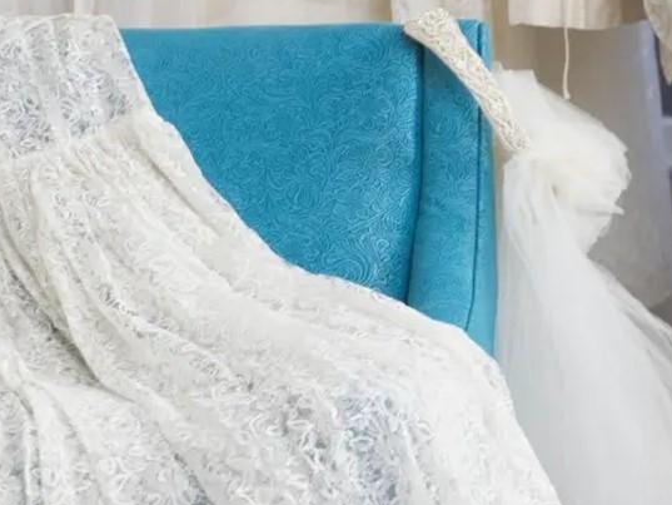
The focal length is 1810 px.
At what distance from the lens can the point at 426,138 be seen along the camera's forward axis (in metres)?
1.81

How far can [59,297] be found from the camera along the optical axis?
1720 millimetres

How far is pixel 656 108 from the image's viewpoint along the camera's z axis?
2331 mm

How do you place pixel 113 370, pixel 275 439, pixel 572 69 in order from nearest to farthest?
pixel 275 439
pixel 113 370
pixel 572 69

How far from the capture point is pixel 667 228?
90.2 inches

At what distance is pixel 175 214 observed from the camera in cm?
179

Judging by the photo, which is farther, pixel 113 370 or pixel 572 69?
pixel 572 69

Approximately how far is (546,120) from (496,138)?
0.06m

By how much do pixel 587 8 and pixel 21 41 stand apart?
63 centimetres

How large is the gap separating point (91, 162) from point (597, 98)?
729 millimetres

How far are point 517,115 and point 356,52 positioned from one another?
18 centimetres

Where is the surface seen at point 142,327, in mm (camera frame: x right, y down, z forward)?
(-177, 68, 1663)

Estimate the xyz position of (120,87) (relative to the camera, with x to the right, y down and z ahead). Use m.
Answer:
(-0.22, -0.17, 1.86)

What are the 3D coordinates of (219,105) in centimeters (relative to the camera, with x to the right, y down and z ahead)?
(-12, -15, 186)

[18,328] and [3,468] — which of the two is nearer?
[3,468]

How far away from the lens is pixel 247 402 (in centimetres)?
142

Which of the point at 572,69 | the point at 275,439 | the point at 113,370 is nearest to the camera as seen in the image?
the point at 275,439

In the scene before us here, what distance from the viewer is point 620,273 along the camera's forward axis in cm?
224

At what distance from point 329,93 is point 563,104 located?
0.24m

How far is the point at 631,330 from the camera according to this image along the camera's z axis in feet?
5.87

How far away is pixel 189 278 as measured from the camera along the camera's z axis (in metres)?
1.72

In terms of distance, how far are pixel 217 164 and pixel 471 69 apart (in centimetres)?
28
